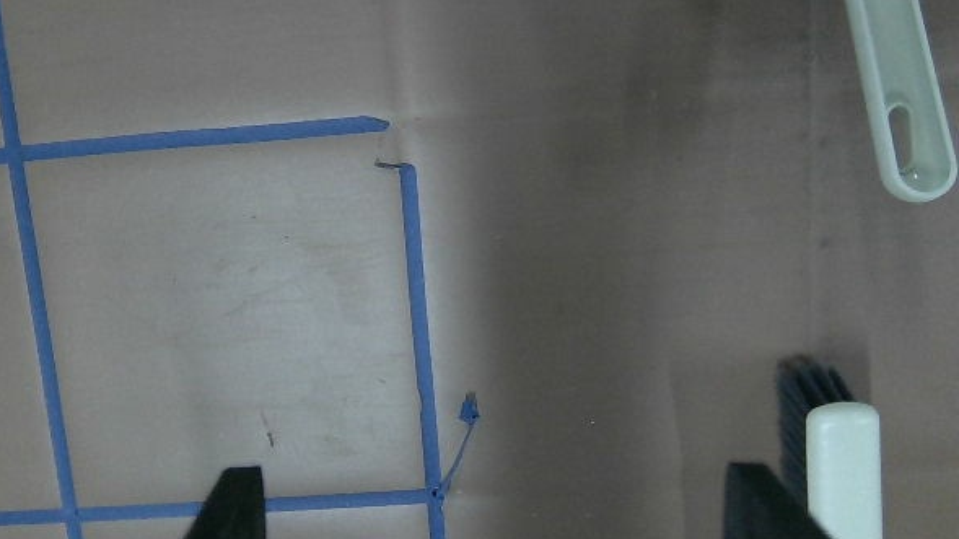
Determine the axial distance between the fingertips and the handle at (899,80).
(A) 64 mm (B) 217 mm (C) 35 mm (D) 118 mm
B
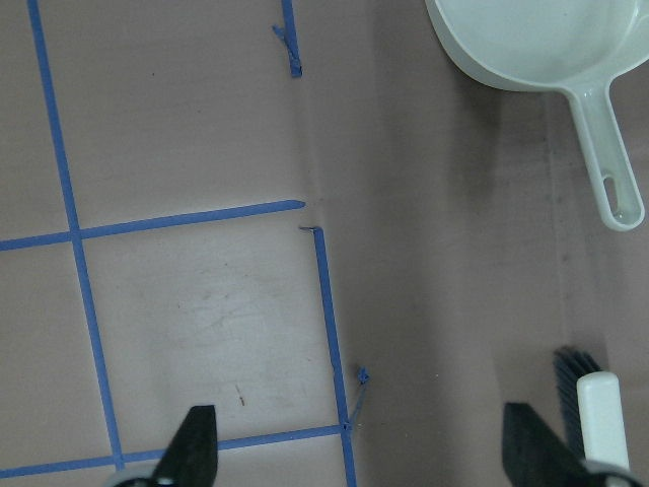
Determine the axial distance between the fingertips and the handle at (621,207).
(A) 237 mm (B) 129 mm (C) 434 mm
A
